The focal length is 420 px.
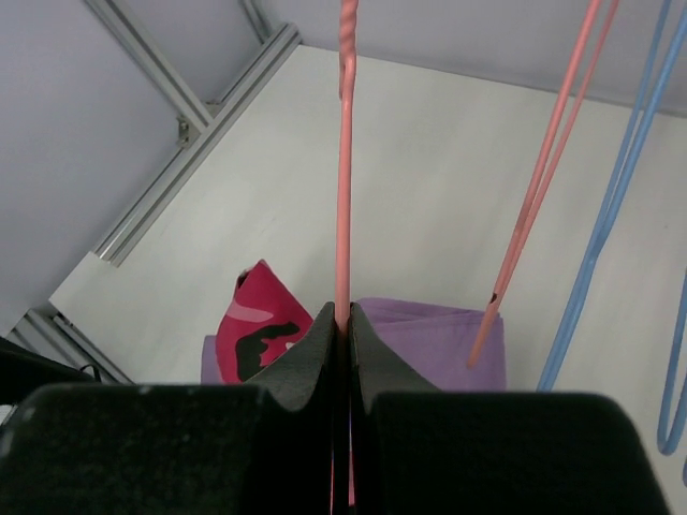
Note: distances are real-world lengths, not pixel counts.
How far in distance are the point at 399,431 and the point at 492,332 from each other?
302 mm

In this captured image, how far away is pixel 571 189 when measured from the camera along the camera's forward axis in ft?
1.825

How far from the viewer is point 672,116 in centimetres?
56.2

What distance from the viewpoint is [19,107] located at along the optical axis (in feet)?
2.046

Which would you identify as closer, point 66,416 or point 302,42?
point 66,416

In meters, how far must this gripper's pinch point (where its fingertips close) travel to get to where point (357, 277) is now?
0.443

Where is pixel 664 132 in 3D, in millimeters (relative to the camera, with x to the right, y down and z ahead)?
(423, -171, 554)

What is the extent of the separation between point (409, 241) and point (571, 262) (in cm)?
20.7

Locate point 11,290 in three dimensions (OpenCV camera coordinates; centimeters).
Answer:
(-58.1, 5.2, 71.5)

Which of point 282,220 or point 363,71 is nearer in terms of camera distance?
point 282,220

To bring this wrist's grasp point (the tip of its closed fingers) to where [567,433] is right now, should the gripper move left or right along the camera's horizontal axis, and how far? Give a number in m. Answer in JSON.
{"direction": "right", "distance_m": 0.018}

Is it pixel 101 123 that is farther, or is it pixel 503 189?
pixel 101 123

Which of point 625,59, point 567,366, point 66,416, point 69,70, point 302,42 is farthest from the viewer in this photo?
point 302,42

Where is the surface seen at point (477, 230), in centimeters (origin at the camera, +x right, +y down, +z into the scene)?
(17.5, -4.1, 57.1)

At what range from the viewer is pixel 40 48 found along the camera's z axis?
615 mm

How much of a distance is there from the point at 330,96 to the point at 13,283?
651 mm

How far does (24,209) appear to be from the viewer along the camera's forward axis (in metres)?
0.684

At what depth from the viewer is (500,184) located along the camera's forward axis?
1.943ft

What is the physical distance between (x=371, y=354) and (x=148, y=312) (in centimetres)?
67.0

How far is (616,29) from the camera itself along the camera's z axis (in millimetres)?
537

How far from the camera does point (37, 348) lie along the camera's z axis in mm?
707

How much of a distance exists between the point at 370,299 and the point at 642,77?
1.646 feet

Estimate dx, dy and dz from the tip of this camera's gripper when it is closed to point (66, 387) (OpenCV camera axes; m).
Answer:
(-0.023, -0.006, -0.114)

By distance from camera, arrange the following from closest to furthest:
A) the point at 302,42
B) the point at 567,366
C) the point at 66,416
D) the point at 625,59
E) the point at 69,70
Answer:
1. the point at 66,416
2. the point at 567,366
3. the point at 625,59
4. the point at 69,70
5. the point at 302,42

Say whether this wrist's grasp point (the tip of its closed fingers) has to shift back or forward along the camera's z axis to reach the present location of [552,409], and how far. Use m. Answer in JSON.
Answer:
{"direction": "back", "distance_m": 0.116}

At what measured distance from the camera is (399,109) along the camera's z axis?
0.719 m

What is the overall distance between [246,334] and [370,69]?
63.4 centimetres
